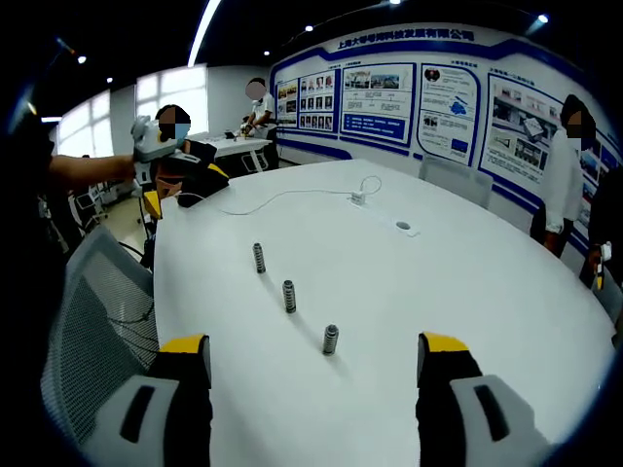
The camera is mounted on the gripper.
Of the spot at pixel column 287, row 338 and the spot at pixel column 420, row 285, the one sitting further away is the spot at pixel column 420, row 285.
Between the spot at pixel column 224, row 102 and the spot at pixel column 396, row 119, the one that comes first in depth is the spot at pixel column 396, row 119.
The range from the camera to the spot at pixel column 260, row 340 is 24.8 cm.
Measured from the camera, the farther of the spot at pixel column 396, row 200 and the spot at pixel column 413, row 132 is the spot at pixel column 413, row 132.
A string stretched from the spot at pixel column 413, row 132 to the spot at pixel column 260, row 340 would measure 239.8 cm.
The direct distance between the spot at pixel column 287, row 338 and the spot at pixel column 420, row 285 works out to 25.0 cm.
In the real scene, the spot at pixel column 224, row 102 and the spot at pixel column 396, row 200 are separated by 453.9 cm, point to point.
